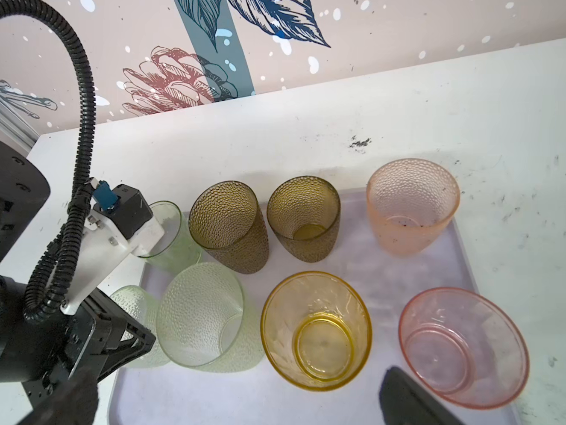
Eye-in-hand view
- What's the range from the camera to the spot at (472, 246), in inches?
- Around 13.0 inches.
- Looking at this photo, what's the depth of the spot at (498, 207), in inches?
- Approximately 13.6 inches.
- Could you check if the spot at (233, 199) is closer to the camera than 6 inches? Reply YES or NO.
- NO.
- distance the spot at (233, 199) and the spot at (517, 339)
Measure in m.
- My estimate is 0.258 metres.
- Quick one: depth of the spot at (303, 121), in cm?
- Roughly 47.6 centimetres from the viewpoint.
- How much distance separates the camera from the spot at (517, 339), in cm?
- Around 21.7 centimetres.
